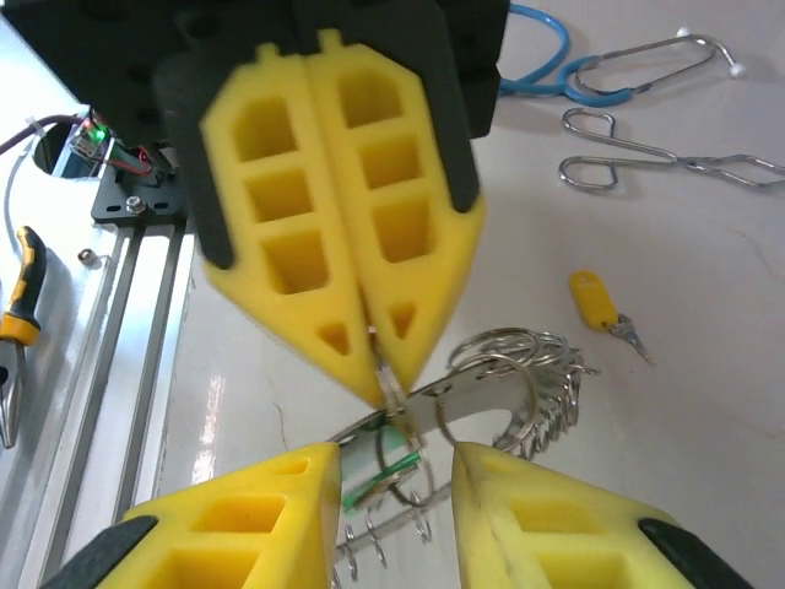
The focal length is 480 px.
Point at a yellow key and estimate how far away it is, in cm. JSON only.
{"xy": [593, 300], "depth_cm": 31.9}
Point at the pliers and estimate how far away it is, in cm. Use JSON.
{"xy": [20, 330], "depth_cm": 29.1}
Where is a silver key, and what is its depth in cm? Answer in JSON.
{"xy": [622, 330], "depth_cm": 31.0}
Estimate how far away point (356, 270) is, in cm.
8.6
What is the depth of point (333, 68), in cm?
8.5
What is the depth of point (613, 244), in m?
0.352
